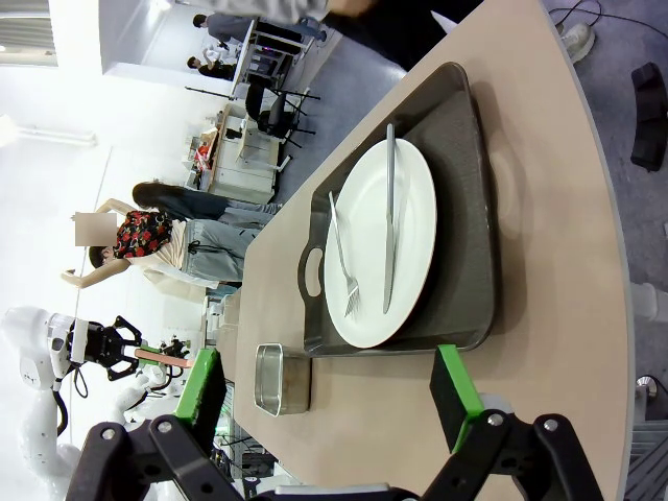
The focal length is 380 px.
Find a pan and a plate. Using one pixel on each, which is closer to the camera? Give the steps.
Pan: at (282, 378), depth ≈ 58.4 cm
Plate: at (411, 188), depth ≈ 40.3 cm
Comparison: 40.3 < 58.4
Closer to the camera: plate
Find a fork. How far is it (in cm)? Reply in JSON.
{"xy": [342, 261], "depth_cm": 52.3}
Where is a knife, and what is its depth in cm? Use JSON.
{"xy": [389, 220], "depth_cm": 42.5}
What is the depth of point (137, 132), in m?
4.547
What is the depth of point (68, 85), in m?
3.681
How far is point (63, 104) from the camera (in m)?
3.852
